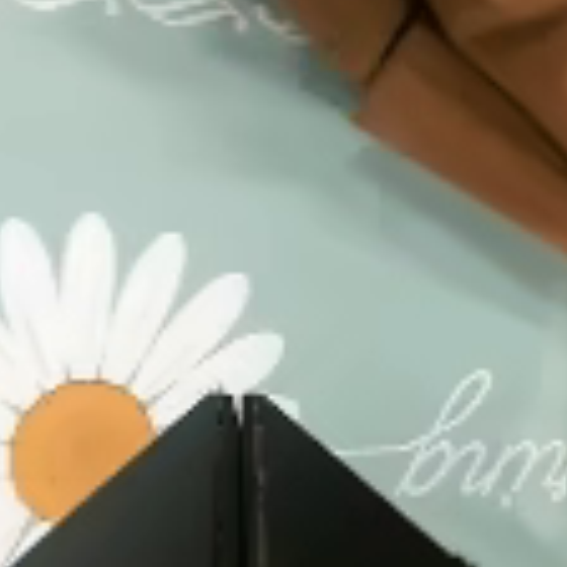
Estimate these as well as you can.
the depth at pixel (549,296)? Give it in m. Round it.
~0.36 metres.
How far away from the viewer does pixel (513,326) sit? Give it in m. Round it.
~0.36 metres.
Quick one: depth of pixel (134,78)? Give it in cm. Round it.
~30 centimetres.
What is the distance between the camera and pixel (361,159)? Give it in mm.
~329 millimetres.
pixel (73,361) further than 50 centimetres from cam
No.
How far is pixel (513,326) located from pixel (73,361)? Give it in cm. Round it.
~13 centimetres.
